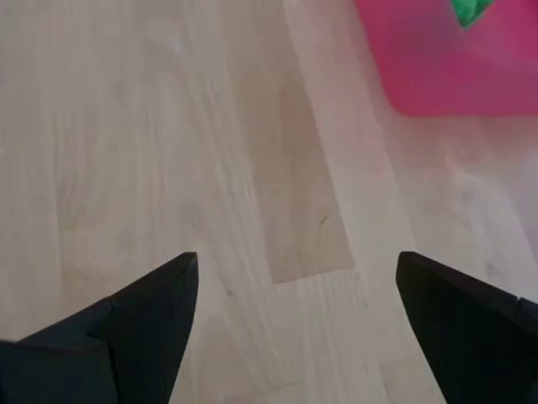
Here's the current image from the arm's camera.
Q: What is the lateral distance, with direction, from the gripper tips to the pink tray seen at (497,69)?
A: Right: 11.0 centimeters
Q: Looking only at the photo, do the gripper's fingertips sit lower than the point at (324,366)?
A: No
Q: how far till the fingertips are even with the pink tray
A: ~10.3 centimeters
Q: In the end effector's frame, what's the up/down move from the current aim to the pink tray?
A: Up: 5.6 centimeters
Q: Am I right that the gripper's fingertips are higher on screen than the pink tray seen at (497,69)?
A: No
